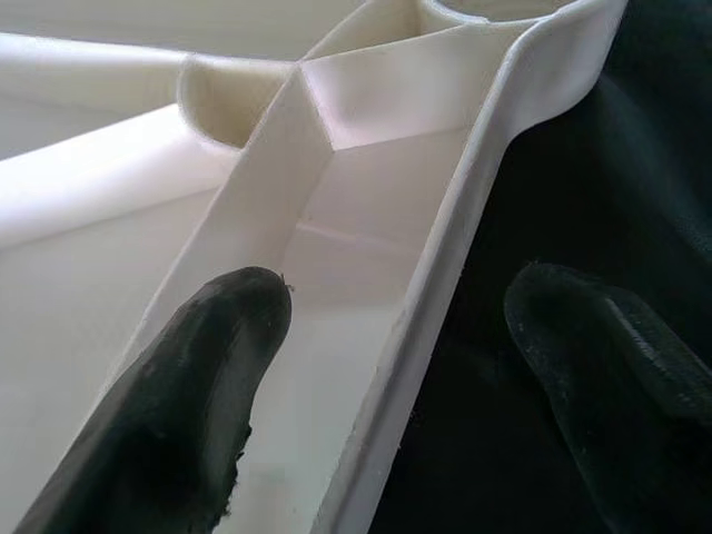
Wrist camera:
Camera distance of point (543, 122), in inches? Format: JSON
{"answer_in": 6.1}
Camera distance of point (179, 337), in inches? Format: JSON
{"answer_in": 2.6}
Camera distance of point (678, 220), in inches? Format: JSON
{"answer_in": 5.0}
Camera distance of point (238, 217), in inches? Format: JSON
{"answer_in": 5.6}
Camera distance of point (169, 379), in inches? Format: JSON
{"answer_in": 2.4}
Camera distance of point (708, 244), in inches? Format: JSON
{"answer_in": 4.8}
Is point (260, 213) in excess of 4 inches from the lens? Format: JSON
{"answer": true}
